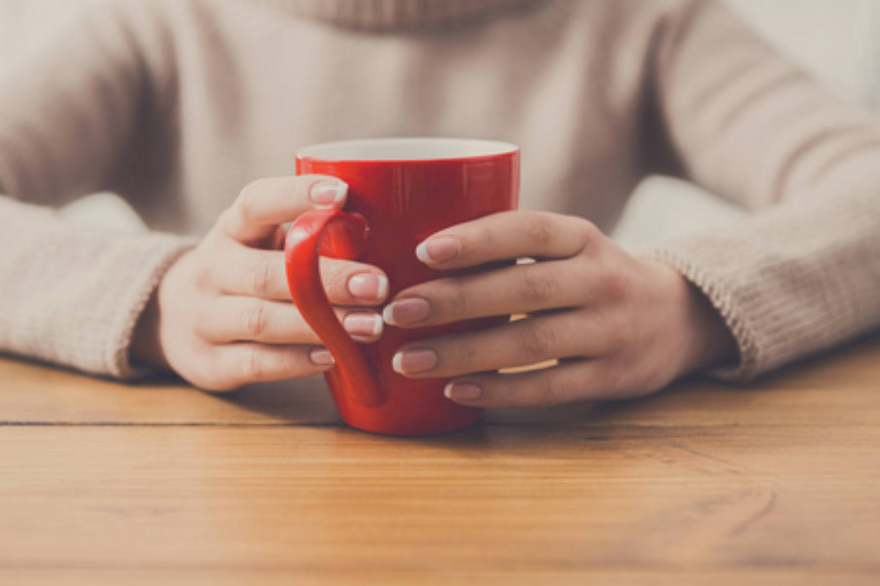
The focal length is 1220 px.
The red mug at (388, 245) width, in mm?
~90 millimeters

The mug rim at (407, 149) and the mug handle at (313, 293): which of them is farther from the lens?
the mug rim

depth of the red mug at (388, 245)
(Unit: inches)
~18.7 inches

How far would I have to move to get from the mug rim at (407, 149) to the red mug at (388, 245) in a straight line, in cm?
~8.3 centimeters

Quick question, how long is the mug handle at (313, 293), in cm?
~7.5 centimeters

